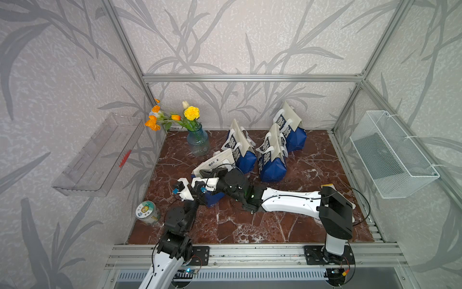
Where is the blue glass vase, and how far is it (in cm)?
(198, 142), 101.0 cm
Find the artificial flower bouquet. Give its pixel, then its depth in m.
(157, 117), 0.932 m
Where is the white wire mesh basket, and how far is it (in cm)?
(403, 174), 60.9 cm
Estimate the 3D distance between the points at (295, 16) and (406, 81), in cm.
54.0
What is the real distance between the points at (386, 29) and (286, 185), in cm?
85.9
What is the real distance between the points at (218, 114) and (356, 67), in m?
0.829
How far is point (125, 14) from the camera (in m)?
0.752
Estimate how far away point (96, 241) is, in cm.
68.7
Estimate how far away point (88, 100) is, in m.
0.658
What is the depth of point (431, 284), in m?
0.644
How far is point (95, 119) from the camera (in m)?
0.687
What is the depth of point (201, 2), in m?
0.730
